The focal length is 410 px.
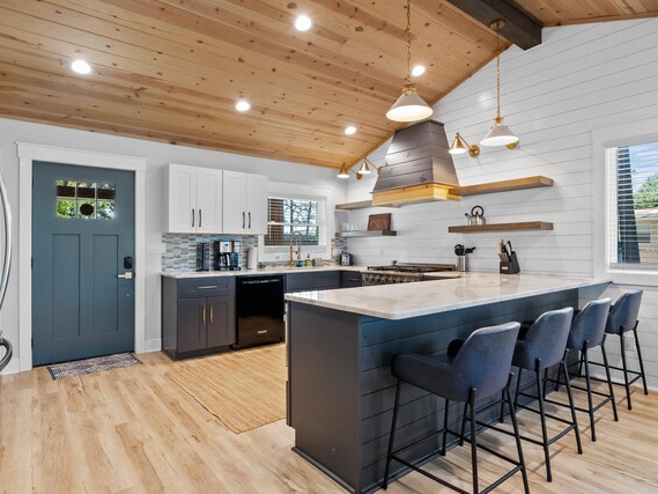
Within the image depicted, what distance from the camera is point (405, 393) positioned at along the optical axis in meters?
2.27

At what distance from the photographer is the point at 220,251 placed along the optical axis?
519 centimetres

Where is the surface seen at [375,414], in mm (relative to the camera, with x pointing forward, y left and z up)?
(2115, -242, -875)

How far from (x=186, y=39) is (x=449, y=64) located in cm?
280

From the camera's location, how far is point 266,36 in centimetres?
365

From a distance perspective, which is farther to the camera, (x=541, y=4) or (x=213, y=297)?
(x=213, y=297)

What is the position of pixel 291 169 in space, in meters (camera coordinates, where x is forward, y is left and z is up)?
(6.13, 0.55, 1.17)

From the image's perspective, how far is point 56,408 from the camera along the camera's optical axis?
10.3 ft

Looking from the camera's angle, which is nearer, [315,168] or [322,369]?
[322,369]

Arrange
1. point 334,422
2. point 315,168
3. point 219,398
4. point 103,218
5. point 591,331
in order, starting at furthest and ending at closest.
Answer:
point 315,168 > point 103,218 > point 219,398 > point 591,331 > point 334,422

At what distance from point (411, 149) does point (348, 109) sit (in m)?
1.01

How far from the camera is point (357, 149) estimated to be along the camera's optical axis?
615 centimetres

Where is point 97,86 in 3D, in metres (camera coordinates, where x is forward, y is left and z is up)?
(3.81, 2.15, 1.49)

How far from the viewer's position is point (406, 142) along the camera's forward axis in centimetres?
474

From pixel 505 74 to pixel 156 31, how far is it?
11.7 feet

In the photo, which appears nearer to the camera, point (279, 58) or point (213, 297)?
point (279, 58)

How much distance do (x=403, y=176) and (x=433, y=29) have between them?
1485 millimetres

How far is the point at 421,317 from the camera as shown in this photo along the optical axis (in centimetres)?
237

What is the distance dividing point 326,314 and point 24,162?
3.66 m

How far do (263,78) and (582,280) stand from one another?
3561 millimetres

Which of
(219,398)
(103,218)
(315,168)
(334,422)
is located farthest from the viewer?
(315,168)

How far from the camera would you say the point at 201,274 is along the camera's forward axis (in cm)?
457

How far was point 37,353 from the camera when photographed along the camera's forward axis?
4.17 m
